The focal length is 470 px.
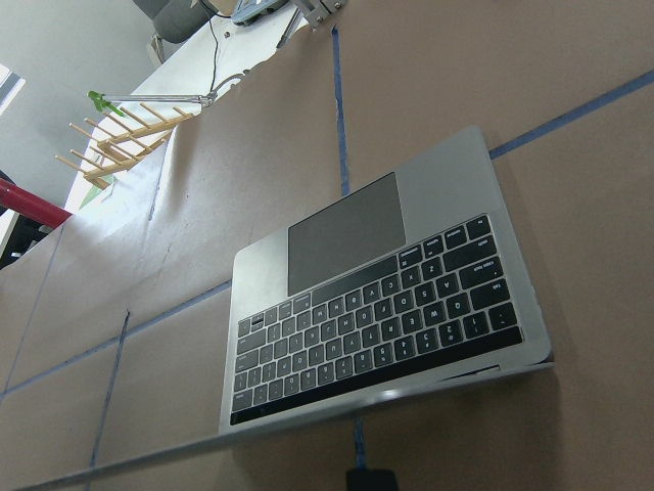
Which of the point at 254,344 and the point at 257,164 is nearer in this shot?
the point at 254,344

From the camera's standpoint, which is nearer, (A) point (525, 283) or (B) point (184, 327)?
(A) point (525, 283)

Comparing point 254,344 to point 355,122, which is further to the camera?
point 355,122

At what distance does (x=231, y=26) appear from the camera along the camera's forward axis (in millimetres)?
1227

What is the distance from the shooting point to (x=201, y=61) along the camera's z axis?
1251 mm

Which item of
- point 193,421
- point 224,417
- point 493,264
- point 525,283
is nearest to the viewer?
point 525,283

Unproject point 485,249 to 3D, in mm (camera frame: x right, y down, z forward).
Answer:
(116, 4, 347)

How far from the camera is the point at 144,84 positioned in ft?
4.978

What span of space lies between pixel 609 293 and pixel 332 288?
221 mm

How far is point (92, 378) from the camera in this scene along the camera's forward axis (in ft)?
2.190

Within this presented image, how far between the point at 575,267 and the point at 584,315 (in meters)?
0.033

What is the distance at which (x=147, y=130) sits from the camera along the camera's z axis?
45.18 inches

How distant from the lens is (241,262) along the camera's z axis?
0.546 m

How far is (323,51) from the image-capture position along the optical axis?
2.163ft

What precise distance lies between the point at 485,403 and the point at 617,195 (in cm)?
16.1

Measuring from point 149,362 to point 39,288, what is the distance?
57.4 cm

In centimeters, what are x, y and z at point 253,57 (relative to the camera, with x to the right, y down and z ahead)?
(-16.3, -40.9, 103.9)

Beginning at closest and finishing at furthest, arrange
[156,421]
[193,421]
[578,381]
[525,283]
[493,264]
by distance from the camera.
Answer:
1. [578,381]
2. [525,283]
3. [493,264]
4. [193,421]
5. [156,421]

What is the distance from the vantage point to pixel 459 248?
36.2cm

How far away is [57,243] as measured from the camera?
3.493 ft

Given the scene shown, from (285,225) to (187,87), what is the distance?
34.00 inches

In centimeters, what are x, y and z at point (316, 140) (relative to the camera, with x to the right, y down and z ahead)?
(-1.4, -12.5, 57.1)

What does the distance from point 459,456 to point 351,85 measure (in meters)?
0.432
